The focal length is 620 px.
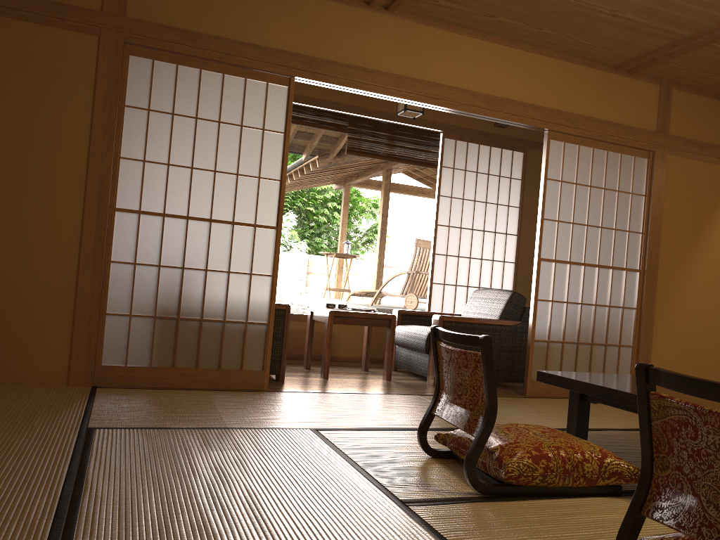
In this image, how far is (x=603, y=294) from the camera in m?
8.16

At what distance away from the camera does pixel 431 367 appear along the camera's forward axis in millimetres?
4665

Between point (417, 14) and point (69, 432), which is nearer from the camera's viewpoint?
point (69, 432)

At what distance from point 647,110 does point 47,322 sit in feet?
14.6

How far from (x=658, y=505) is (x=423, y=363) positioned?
3353 millimetres

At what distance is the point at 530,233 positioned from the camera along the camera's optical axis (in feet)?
21.2

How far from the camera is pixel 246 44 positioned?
371 cm

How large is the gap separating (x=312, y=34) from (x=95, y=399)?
2475mm

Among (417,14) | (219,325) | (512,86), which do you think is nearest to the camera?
(417,14)

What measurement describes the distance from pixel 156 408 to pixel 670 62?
4189 millimetres

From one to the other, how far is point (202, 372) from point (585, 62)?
3.49 metres

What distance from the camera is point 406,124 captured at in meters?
5.96

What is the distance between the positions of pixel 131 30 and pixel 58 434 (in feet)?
7.42

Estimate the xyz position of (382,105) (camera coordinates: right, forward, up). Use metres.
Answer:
(0.21, 5.84, 1.66)

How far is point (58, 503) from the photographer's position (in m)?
1.74

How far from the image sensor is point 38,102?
3.35m

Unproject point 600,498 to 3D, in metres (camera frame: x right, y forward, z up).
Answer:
(0.85, 2.20, -0.76)

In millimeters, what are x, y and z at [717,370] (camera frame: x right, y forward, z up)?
(2946, 5136, -723)

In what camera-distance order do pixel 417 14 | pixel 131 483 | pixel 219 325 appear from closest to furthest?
pixel 131 483 < pixel 417 14 < pixel 219 325

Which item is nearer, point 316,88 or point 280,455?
point 280,455

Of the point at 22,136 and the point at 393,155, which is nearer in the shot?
the point at 22,136

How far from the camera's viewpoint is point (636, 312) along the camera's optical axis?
485 centimetres

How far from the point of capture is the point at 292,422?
2996 millimetres
